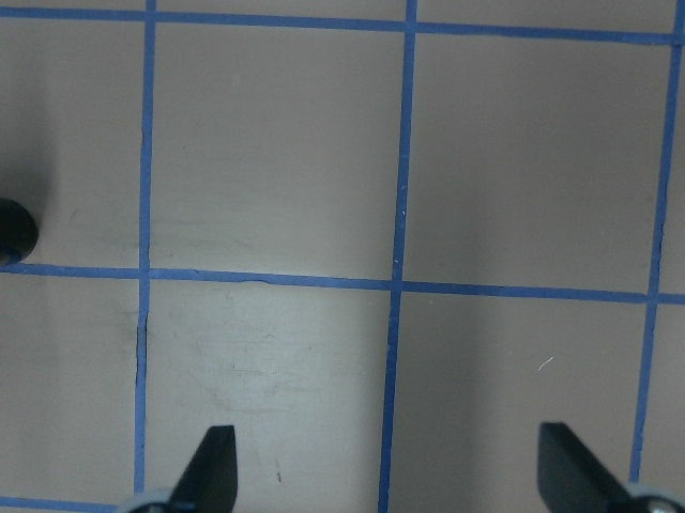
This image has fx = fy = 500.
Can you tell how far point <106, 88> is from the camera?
About 0.462 m.
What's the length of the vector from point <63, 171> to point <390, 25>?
About 0.336 m.
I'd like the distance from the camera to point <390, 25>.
About 0.453 m.
